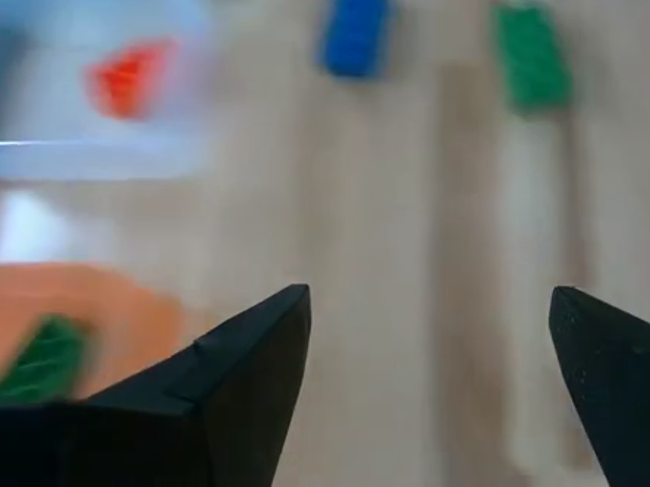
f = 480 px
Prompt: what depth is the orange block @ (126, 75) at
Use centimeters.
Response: ~30.8 centimeters.

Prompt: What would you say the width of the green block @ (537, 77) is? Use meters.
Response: ~0.033 meters.

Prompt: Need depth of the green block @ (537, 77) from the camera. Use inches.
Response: ~10.3 inches.

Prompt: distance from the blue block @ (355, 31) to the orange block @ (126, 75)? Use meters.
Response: ~0.154 meters.

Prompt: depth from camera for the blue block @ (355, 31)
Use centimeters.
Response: ~29.0 centimeters.

